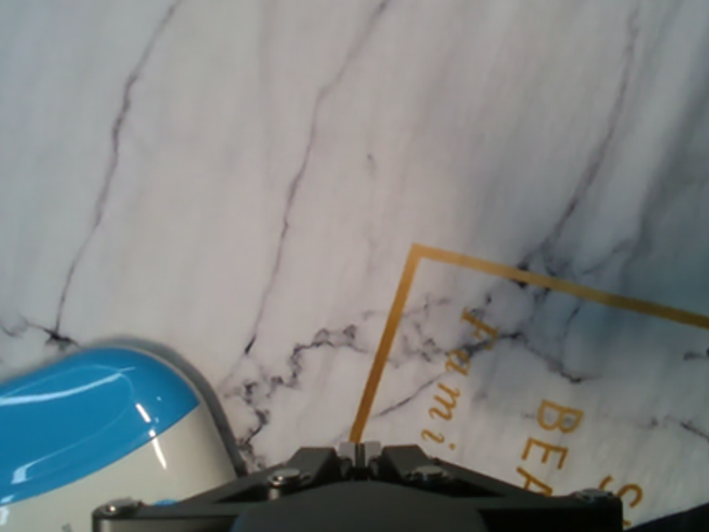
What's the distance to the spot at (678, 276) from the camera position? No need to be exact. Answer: 31 centimeters
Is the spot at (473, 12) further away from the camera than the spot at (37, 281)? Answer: no
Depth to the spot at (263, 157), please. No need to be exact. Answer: 33 centimeters
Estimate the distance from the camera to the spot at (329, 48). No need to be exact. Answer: 32 centimeters
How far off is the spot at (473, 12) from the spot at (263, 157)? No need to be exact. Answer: 11 centimeters
